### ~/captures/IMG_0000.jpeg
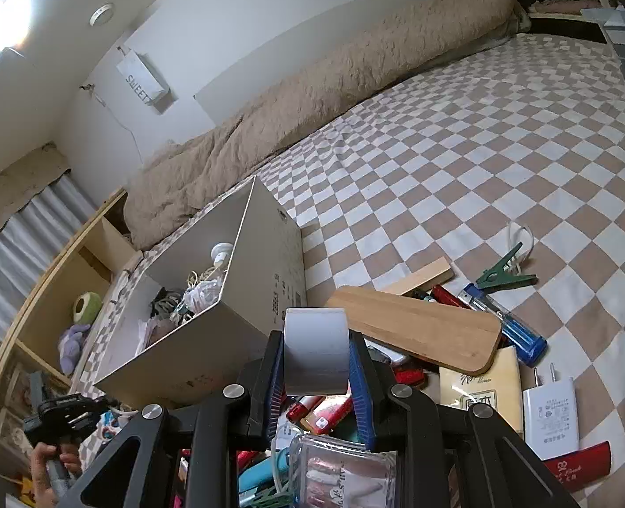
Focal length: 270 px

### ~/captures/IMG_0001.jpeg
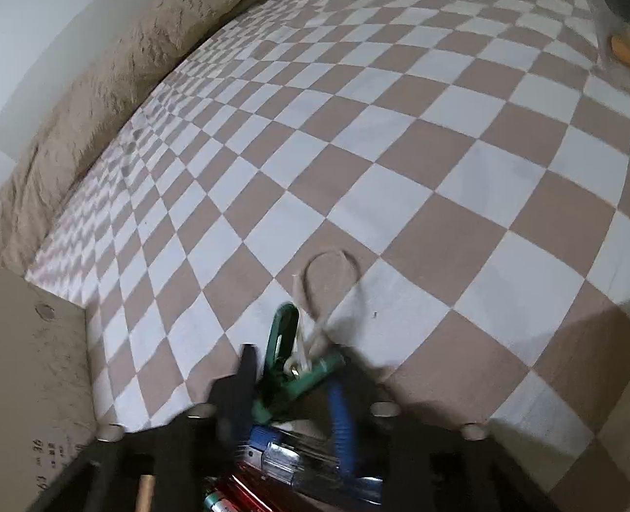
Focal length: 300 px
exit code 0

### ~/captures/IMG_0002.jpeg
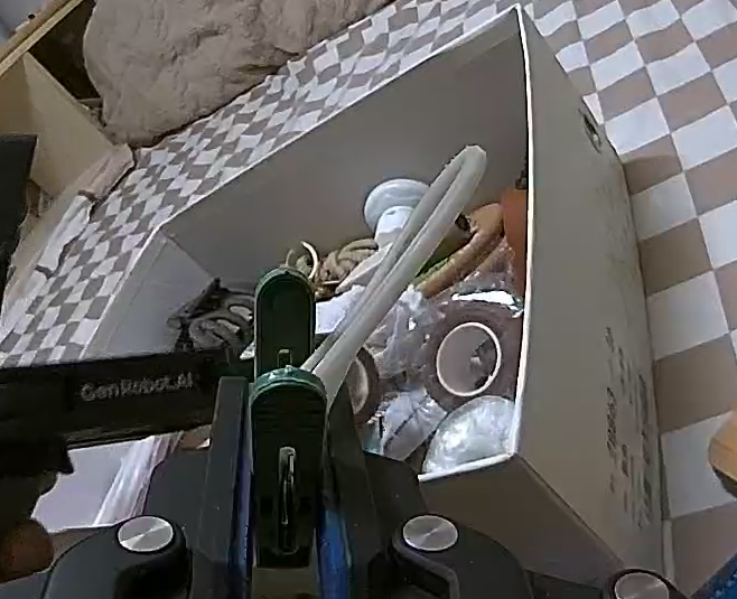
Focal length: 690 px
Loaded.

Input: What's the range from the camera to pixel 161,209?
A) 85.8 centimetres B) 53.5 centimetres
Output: A
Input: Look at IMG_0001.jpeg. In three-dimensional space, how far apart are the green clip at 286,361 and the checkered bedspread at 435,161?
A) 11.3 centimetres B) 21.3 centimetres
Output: A
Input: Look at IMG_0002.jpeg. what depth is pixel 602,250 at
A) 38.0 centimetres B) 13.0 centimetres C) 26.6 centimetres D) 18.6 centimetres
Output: C
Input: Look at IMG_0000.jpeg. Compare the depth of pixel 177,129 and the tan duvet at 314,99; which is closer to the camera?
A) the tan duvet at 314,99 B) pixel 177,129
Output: A
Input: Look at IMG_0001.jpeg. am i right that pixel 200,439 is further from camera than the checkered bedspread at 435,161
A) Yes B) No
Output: B
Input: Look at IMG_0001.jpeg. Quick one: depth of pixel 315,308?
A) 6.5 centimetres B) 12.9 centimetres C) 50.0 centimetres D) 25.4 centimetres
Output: B
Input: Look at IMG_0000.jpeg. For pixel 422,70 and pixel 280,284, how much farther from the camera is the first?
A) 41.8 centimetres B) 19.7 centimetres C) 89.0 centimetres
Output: A
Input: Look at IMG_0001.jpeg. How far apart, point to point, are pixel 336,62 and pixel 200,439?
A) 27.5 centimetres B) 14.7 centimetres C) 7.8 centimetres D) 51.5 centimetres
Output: A
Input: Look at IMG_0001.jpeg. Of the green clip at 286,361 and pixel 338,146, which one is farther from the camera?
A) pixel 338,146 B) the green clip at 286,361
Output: A
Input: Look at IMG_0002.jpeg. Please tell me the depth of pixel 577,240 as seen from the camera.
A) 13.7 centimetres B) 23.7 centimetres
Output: B
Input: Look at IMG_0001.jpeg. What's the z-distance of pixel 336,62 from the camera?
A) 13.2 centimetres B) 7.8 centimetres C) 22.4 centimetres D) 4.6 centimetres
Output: C
